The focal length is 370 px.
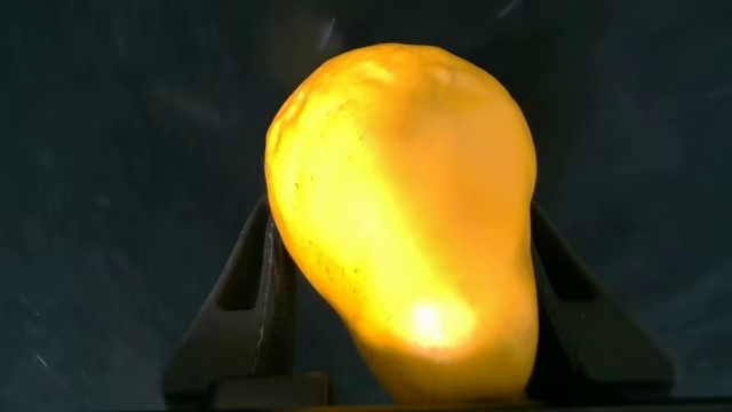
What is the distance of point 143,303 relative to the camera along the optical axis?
168 millimetres

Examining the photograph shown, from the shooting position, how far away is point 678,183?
0.540 ft

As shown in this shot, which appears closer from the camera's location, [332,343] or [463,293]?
[463,293]

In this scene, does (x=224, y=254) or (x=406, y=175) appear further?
(x=224, y=254)

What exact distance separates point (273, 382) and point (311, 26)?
109mm

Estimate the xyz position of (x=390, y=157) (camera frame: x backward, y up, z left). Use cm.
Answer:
(-7.1, 0.9, -0.6)

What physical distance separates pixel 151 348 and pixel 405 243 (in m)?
0.168

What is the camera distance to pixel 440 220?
2.69 inches

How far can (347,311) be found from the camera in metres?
0.076

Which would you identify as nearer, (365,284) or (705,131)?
(365,284)

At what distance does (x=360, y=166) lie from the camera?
7.1 centimetres

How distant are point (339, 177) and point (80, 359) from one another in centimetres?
18.7

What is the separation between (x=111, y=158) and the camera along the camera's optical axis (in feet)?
0.453

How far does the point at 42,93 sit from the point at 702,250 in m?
0.293

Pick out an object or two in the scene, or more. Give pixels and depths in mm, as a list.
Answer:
- yellow pear-shaped fruit (400, 195): 68 mm

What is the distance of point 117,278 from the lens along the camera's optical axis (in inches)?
6.34

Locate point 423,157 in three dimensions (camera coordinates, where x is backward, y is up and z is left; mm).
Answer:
(-71, 9, -12)

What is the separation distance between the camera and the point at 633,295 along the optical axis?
0.192m
